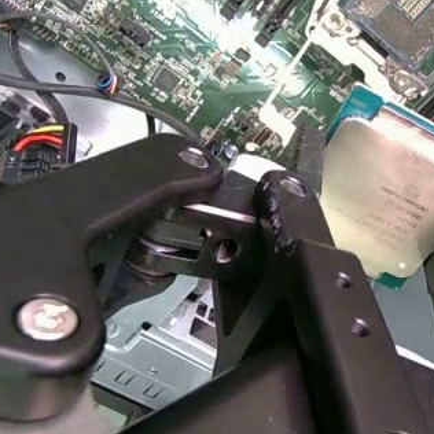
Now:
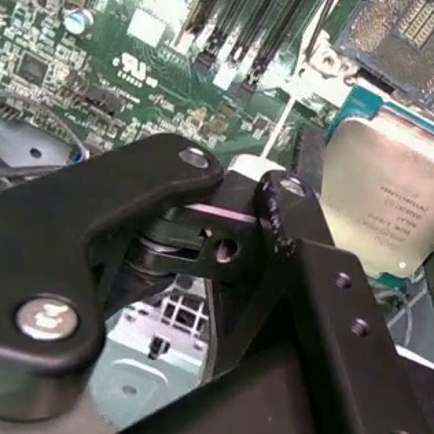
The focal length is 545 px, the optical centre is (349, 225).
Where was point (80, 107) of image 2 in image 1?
[112, 37]
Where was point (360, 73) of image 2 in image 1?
[361, 36]
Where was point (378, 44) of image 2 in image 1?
[379, 12]
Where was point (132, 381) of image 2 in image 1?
hidden
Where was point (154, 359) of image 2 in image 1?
hidden
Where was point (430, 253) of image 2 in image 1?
on the gripper
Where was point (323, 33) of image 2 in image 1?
out of view
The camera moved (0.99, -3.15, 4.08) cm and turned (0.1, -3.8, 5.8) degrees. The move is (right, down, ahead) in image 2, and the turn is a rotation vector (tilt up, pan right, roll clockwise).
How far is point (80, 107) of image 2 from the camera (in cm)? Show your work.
In image 1: (112, 37)
Lens distortion: small
Without the rotation = (112, 37) rotated by (-0.1, 3.8, -5.8) degrees = (137, 66)
Disparity in x = 137 - 80 = 57 px
Pixels from centre = 137 - 349 = -212 px
Depth = (focal length × move right - pixels from centre × move ahead) / disparity = (545 × 0.99 - (-212) × 4.08) / 57 = (539.55 - (-864.96)) / 57 = 1404.51 / 57 = 24.6 cm
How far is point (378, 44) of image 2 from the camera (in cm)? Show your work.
In image 1: (379, 12)
Lens distortion: small
Without the rotation = (379, 12) rotated by (-0.1, 3.8, -5.8) degrees = (394, 8)
Disparity in y = 8 - 44 = -36 px
Pixels from centre = 8 - 225 = -217 px
Depth = (focal length × move down - pixels from centre × move ahead) / disparity = (545 × (-3.15) - (-217) × 4.08) / (-36) = (-1716.75 - (-885.36)) / (-36) = -831.39 / (-36) = 23.1 cm
